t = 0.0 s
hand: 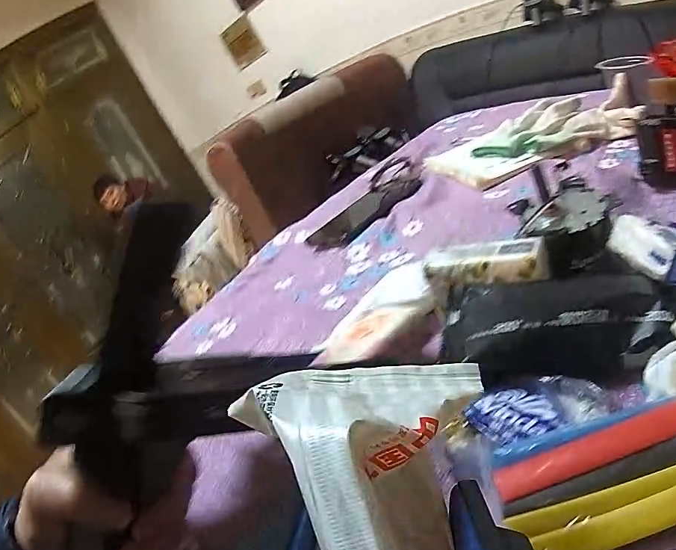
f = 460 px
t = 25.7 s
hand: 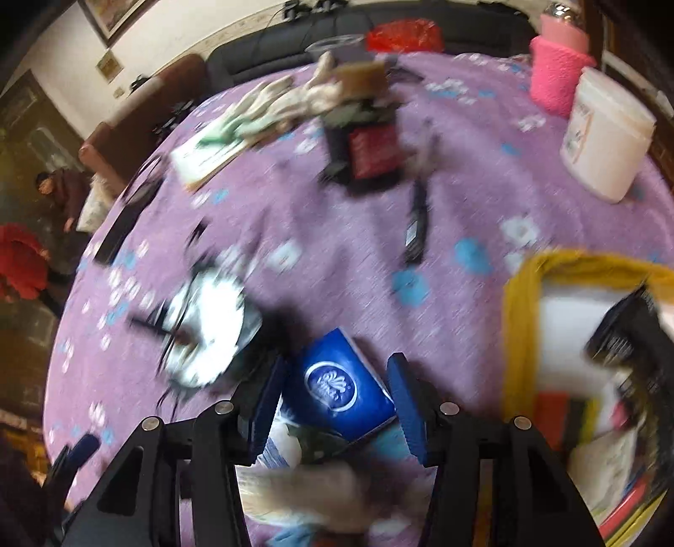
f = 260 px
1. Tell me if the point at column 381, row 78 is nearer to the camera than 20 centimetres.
yep
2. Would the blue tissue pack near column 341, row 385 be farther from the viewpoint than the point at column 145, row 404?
nope
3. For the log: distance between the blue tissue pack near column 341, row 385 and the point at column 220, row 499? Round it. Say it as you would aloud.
eight centimetres
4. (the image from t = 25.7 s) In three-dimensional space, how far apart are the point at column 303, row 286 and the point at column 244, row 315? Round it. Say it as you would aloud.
six centimetres
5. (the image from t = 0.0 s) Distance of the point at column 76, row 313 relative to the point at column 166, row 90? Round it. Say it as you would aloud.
one hundred seventy-nine centimetres
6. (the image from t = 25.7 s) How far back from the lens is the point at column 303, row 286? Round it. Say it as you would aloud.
sixteen centimetres
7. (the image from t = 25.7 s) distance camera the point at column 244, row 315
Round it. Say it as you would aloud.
eleven centimetres
